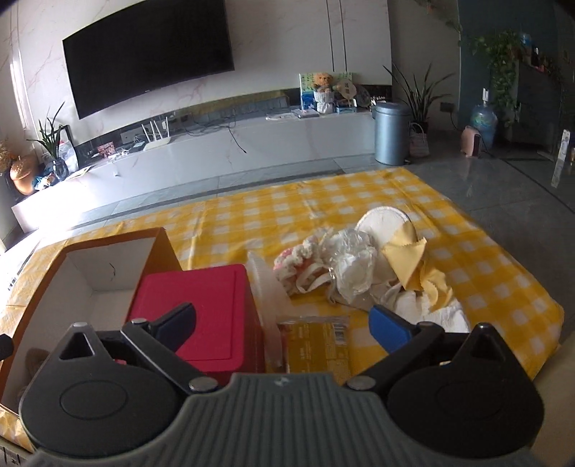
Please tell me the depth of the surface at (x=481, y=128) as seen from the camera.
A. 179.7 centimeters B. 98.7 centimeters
A. 179.7 centimeters
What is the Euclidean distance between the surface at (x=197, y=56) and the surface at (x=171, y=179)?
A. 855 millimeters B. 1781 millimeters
A. 855 millimeters
